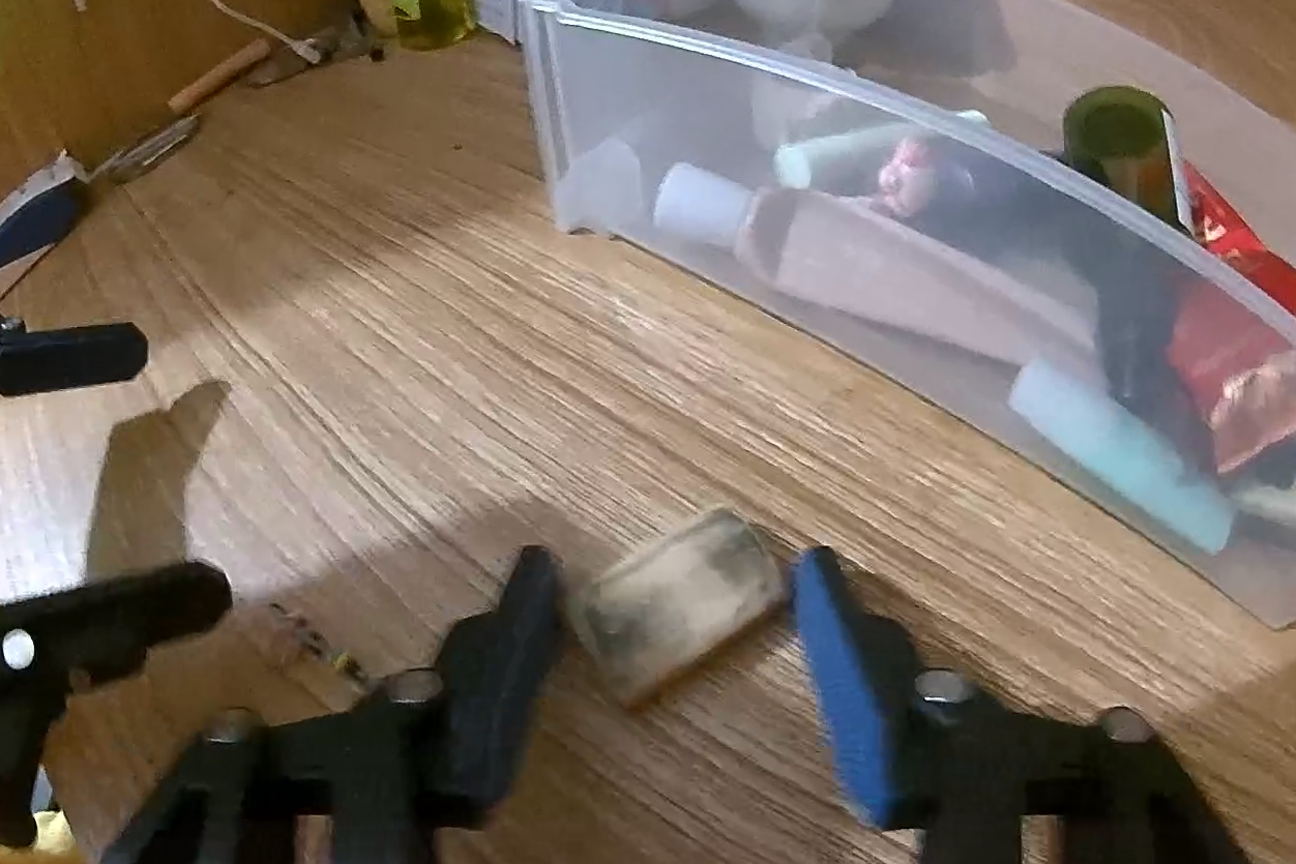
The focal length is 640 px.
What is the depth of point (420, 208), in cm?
21.0
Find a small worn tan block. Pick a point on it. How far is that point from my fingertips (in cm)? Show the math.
Where the fingertips would meet: pixel (676, 584), depth ≈ 12.9 cm
Small worn tan block: pixel (679, 614), depth ≈ 11.4 cm
Forward = object depth - fingertip depth = 11.4 - 12.9 = -1.5 cm
Right of the fingertips ≈ 0.0 cm
Down from the fingertips ≈ 0.2 cm
Straight-line distance = sqrt(forward^2 + right^2 + down^2) = sqrt((-1.5)^2 + 0.0^2 + 0.2^2) = 1.5 cm
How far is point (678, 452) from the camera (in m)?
0.15
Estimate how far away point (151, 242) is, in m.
0.21
